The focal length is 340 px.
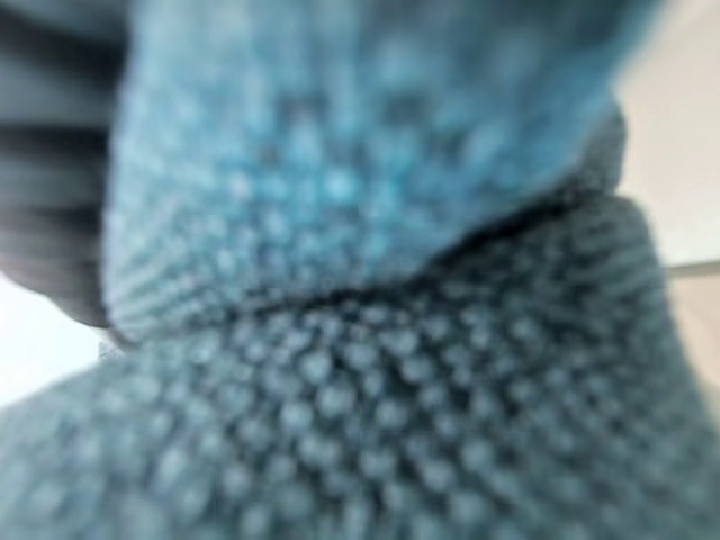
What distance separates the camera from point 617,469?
0.099 ft

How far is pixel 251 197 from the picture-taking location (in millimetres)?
36

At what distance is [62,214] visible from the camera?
0.155ft

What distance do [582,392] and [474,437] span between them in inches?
0.44

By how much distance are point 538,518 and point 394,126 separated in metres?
0.037

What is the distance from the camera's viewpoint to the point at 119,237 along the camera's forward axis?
0.047 meters

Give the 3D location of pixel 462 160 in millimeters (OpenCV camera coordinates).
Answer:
(11, -12, 33)

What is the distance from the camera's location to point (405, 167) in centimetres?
3.4

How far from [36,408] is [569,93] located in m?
0.061

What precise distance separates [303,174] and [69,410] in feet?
0.114

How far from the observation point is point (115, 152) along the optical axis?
0.041m

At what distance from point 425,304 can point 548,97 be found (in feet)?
0.077

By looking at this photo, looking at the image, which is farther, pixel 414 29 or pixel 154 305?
pixel 154 305

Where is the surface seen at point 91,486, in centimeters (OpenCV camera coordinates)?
(-2.4, 1.9, 3.1)

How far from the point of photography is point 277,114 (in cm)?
3.1

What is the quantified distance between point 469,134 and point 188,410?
0.038 metres

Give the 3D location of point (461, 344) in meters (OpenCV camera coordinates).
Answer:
(0.012, 0.007, 0.037)

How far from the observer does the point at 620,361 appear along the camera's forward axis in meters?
0.034

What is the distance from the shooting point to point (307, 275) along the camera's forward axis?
1.75 inches
